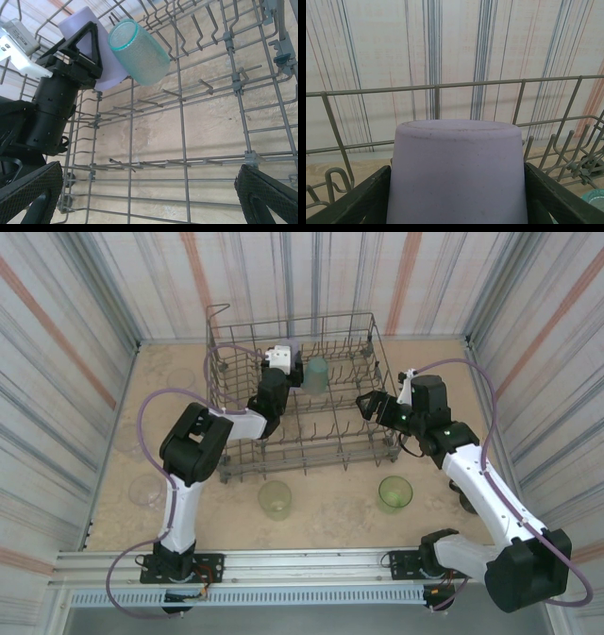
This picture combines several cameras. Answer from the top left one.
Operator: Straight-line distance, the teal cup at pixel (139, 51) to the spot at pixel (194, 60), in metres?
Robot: 0.133
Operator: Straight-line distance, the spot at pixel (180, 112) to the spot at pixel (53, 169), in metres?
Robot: 0.266
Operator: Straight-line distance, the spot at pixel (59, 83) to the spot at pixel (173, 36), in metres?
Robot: 0.268
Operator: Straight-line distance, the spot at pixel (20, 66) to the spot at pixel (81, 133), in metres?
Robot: 0.297
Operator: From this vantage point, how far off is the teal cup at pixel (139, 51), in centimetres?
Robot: 27.3
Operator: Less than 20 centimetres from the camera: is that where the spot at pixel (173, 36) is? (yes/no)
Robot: No
